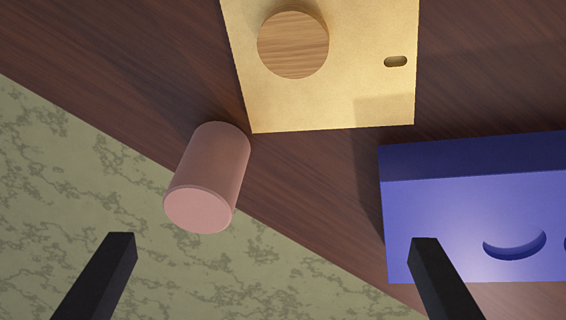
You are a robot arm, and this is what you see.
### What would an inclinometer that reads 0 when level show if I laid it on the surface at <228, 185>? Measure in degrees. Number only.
90

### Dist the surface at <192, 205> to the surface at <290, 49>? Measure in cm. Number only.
10.0

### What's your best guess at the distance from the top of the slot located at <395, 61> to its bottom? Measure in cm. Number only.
0.5

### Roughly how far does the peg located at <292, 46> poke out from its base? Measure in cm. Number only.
1.0

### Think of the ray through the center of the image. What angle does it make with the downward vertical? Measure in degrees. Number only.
41

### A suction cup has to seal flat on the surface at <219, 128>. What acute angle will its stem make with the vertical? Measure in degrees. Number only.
90

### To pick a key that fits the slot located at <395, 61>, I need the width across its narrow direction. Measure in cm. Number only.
0.6

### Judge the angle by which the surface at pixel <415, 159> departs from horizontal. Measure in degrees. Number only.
90

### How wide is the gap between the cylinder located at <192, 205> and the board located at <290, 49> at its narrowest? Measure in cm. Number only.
0.9

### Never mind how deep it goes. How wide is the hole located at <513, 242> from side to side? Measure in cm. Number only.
3.6

